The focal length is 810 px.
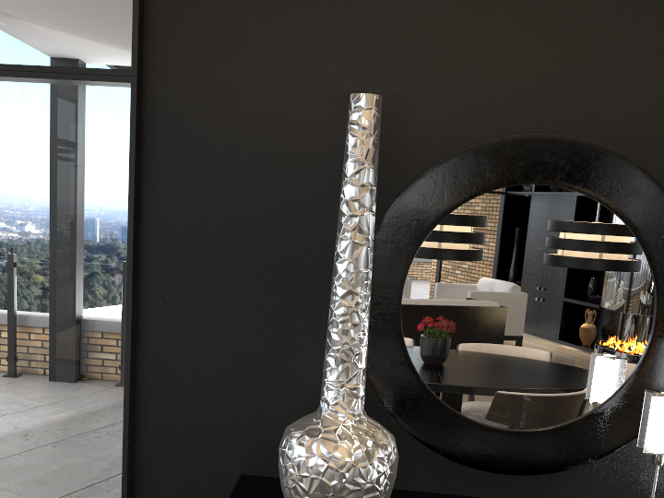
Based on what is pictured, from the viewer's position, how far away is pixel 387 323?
103 inches

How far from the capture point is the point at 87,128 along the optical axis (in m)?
2.65

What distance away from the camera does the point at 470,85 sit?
2.59 meters

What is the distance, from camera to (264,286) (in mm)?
2652

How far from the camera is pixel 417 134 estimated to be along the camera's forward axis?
8.54 feet

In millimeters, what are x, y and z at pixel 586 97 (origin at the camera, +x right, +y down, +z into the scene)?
(753, -442, 2571)

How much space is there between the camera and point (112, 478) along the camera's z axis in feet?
8.88

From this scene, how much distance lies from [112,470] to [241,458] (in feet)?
1.49

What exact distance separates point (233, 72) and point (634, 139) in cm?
123

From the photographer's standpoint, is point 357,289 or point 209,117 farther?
point 209,117

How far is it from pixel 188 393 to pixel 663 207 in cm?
159

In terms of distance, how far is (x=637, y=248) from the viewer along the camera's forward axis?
2.56 m

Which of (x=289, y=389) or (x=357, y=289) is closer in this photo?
(x=357, y=289)

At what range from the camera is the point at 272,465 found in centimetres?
268

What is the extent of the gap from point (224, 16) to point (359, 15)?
1.35ft

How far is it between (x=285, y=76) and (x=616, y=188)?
3.48ft

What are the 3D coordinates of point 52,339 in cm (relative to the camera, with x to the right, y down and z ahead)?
(-95, 30, 269)

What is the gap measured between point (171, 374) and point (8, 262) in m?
0.66

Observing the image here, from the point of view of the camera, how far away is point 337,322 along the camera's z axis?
2.22 metres

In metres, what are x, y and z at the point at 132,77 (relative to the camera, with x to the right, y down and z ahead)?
(-0.62, -0.52, 2.58)

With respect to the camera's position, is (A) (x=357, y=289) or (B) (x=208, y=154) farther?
(B) (x=208, y=154)
